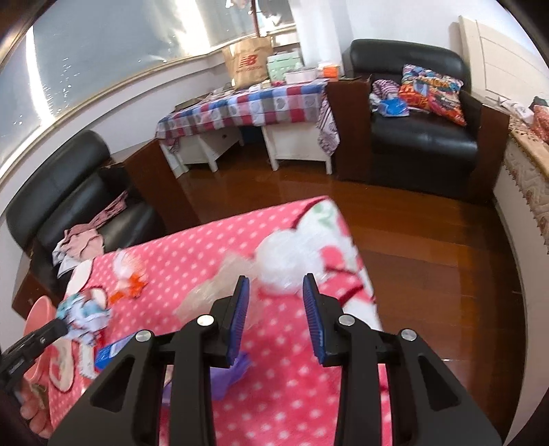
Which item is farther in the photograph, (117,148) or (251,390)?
(117,148)

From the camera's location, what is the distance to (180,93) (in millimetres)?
1459

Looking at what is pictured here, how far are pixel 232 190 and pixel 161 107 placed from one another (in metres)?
0.99

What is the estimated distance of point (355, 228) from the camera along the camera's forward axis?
2.840 ft

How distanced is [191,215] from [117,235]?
39.0 centimetres

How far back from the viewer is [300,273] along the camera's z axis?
0.17 meters

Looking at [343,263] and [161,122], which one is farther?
[161,122]

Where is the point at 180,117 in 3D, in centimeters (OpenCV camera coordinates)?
(-66.5, -76.6, 123.8)

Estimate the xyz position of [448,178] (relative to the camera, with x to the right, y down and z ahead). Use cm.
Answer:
(82.9, -22.9, 74.0)

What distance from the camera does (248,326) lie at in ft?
0.61

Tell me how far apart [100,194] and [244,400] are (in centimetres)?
120.1

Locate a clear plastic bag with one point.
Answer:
[284,260]

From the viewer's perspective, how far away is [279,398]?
0.13 meters

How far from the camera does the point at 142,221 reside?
70.0 cm

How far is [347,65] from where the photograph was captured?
3.509 ft

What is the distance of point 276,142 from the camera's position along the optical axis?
1206 mm

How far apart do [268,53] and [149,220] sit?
1307 mm

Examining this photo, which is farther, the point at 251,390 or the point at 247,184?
the point at 247,184

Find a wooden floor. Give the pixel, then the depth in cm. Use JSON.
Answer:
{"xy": [446, 257], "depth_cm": 64.2}
